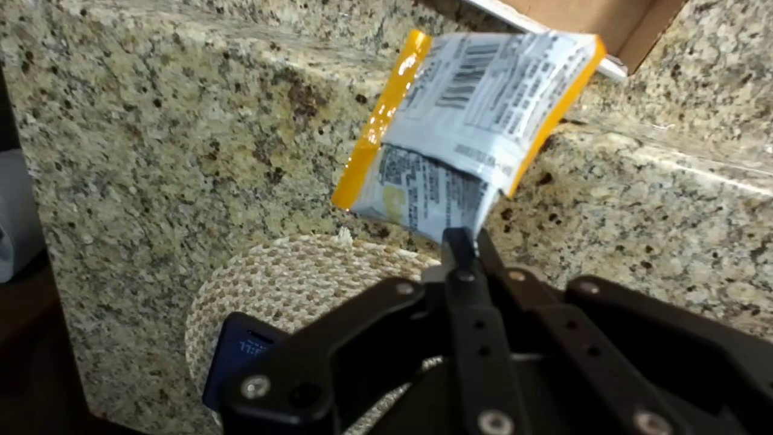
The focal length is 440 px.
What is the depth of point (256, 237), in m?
0.37
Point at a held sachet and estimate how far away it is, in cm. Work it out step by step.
Pixel: (482, 109)
Endpoints: (415, 231), (512, 34)
Apparent span = √((512 - 415)² + (231 - 34)²) = 220 px
Physical span ≈ 7.8 cm
Depth = focal length × physical span / apparent span = 440 × 7.8 / 220 = 15.6 cm
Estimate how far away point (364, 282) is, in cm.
37.0
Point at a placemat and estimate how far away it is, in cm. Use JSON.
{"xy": [272, 283], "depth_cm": 39.0}
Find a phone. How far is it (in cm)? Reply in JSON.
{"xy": [235, 347], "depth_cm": 41.7}
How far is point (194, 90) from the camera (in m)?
0.32
